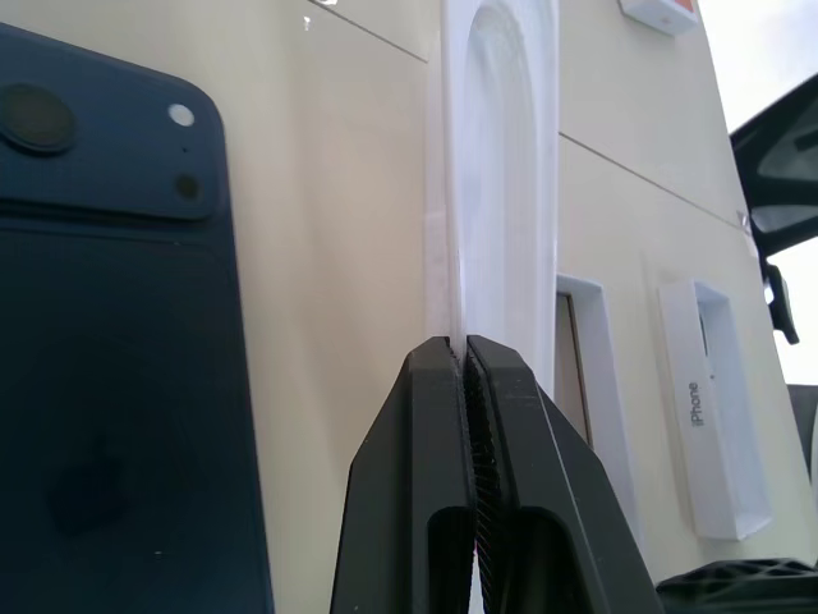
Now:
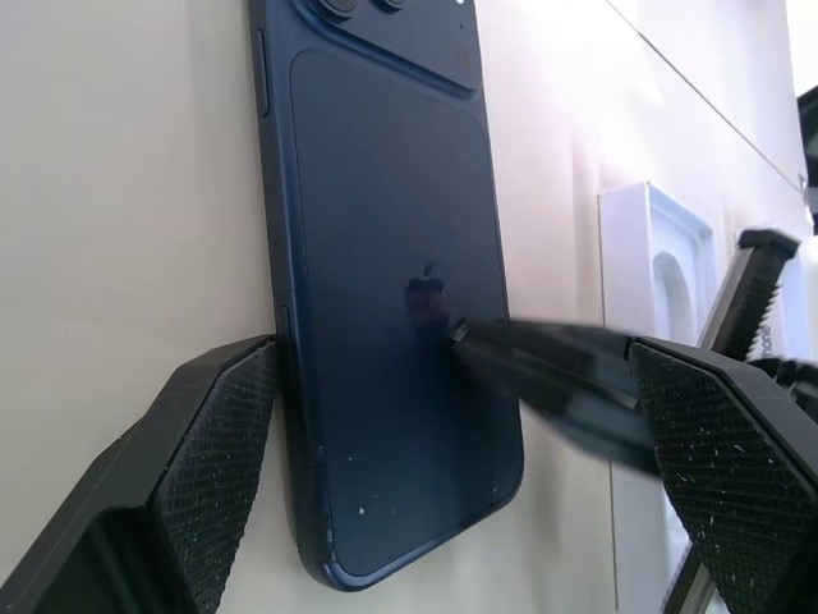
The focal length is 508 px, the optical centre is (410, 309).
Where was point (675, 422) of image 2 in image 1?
on the gripper
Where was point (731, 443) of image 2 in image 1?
on the gripper
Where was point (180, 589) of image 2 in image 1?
on the gripper
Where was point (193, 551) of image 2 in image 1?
on the gripper
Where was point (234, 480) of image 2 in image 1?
on the gripper
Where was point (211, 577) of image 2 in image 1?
on the gripper
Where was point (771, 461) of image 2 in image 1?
on the gripper
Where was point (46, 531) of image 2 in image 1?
on the gripper
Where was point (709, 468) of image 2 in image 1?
on the gripper
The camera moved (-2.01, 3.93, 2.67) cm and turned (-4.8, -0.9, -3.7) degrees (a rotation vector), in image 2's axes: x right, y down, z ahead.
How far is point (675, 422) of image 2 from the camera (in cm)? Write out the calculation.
Same point in image 1: it moves with the camera, so can't triangulate
Estimated depth ≈ 8.4 cm
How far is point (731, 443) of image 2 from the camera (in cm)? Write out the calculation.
Same point in image 1: it moves with the camera, so can't triangulate
Estimated depth ≈ 6.8 cm
